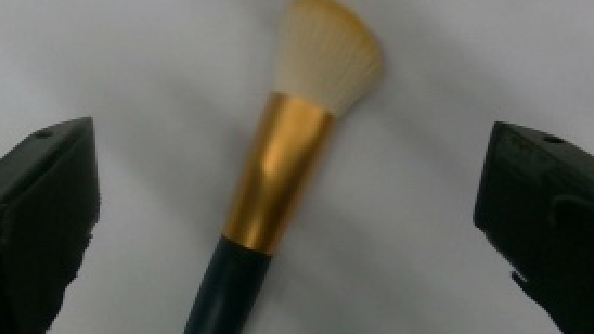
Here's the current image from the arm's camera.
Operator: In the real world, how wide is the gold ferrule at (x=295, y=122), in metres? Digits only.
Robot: 0.018
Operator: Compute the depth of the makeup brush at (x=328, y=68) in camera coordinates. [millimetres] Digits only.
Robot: 135
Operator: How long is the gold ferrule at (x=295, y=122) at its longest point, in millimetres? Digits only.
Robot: 45
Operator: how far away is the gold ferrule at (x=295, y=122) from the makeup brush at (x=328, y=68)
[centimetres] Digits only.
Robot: 1.8
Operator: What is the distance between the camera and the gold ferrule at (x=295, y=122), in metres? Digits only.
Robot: 0.139
